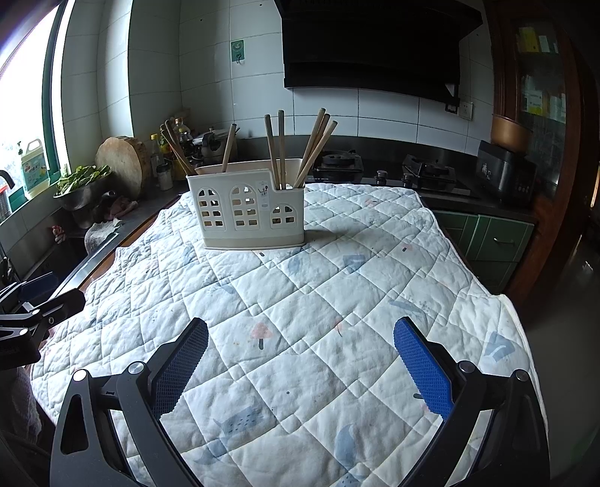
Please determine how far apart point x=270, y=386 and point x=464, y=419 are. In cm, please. around 20.1 centimetres
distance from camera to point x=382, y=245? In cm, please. around 40.3 centimetres
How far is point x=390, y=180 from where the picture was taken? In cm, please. around 82.8 centimetres
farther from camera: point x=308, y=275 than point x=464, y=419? yep
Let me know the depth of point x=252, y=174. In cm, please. around 32.8 centimetres
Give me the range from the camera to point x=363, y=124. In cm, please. around 101.7 centimetres
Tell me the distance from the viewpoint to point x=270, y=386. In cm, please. around 20.4 centimetres
